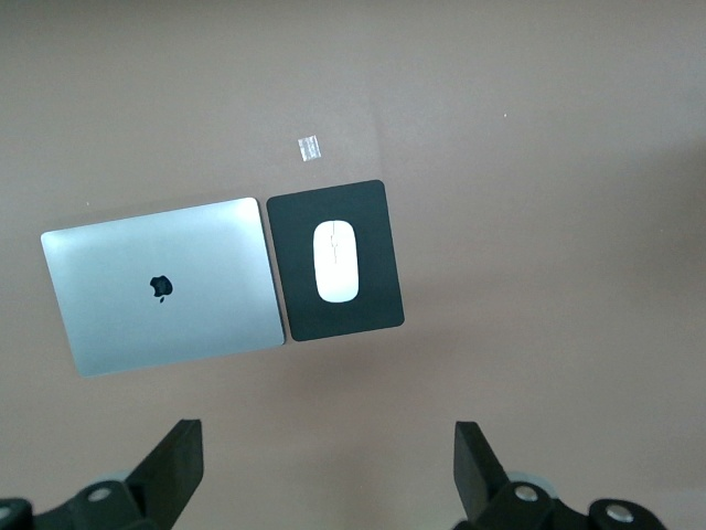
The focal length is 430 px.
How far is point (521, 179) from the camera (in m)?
0.582
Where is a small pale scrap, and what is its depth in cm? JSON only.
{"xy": [307, 144], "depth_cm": 57.4}
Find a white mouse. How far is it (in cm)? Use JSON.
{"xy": [334, 236], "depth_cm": 58.4}
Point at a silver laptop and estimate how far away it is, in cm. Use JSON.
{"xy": [166, 287], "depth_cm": 59.5}
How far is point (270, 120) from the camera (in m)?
0.569
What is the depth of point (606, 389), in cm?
63.0
